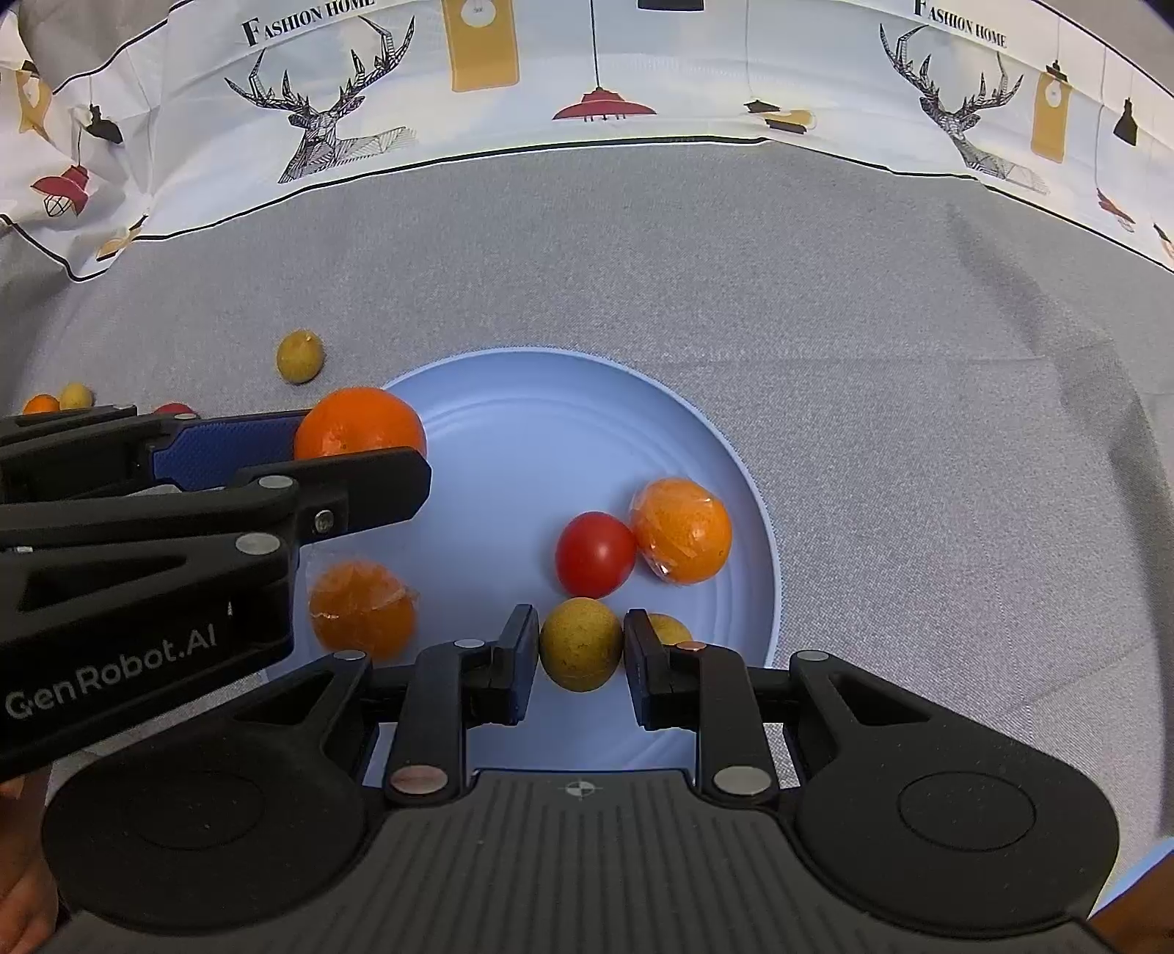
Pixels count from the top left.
Considering only the image's vertical axis, the way the orange at (682, 531) lies from the grey cloth at (915, 359) is down.
The orange at (682, 531) lies, in relation to the grey cloth at (915, 359), on the left side of it in the image.
The photo shows the grey cloth at (915, 359), relative to the small yellow fruit at (299, 352), on the right.
